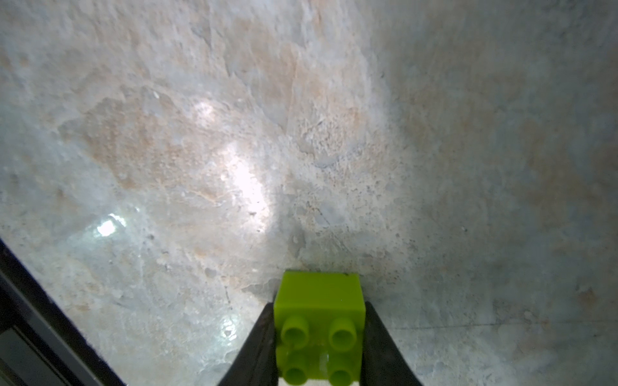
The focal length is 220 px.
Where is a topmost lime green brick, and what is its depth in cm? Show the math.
Location: (318, 302)
Opposite edges: (275, 327), (363, 330)
Size in pixels = √((363 − 275)² + (330 − 327)²) = 88 px
Physical size ≈ 3.1 cm
Depth = focal length × physical size / size in pixels = 220 × 3.1 / 88 = 7.8 cm
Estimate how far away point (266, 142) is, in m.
0.081
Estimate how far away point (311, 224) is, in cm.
8.8
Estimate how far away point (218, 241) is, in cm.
9.1
